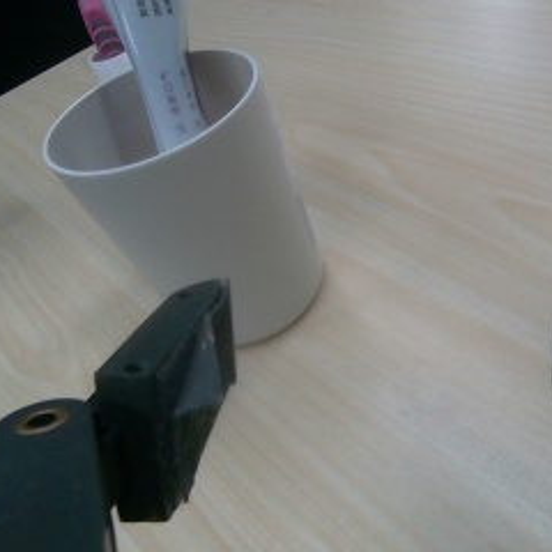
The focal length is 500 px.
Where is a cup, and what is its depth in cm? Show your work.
Pixel: (196, 208)
Edge pixels: (108, 233), (287, 173)
Size in pixels = √((287 − 108)² + (233 − 173)²) = 189 px
Physical size ≈ 6.4 cm
Distance from the camera = focal length × physical size / size in pixels = 500 × 6.4 / 189 = 16.9 cm
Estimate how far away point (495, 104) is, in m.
0.29
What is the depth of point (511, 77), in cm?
30.8
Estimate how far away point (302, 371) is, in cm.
20.2
